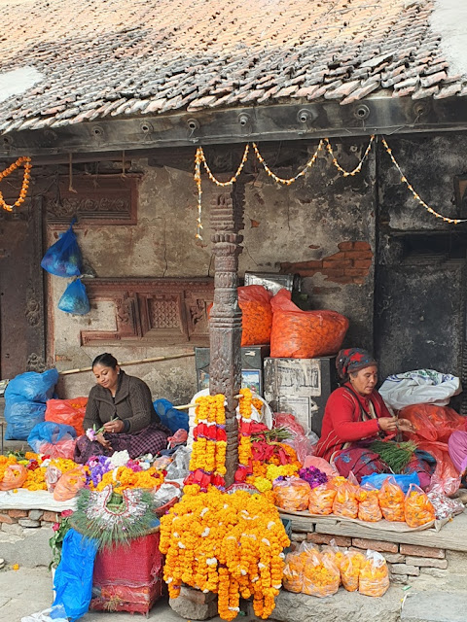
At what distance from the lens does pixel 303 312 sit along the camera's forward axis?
7504 mm

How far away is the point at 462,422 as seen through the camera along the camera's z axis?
23.1 feet

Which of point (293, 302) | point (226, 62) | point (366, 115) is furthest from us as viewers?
point (293, 302)

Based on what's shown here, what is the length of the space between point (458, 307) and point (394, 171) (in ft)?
5.02

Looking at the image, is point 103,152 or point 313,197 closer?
point 103,152

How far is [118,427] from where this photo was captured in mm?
6926

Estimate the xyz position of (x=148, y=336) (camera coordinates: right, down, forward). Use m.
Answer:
(-0.96, 0.29, 8.80)

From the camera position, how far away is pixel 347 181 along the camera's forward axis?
26.3 ft

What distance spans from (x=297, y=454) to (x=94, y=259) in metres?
3.55

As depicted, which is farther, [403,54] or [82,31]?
[82,31]

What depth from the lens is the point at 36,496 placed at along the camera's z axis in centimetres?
649

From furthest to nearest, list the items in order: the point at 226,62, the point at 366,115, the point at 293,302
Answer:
the point at 293,302, the point at 226,62, the point at 366,115

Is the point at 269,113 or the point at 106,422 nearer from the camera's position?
the point at 269,113

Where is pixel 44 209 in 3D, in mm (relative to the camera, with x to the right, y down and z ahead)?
(-2205, -1185, 9102)

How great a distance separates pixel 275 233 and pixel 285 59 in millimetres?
2608

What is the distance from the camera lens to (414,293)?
8031 mm

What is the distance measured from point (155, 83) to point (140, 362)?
12.1ft

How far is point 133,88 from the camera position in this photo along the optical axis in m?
5.96

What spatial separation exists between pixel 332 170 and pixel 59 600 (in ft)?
16.1

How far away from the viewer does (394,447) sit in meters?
6.28

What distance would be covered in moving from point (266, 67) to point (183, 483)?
127 inches

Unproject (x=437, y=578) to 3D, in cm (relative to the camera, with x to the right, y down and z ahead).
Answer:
(140, 184, 536)

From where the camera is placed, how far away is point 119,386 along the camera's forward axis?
7.18 metres
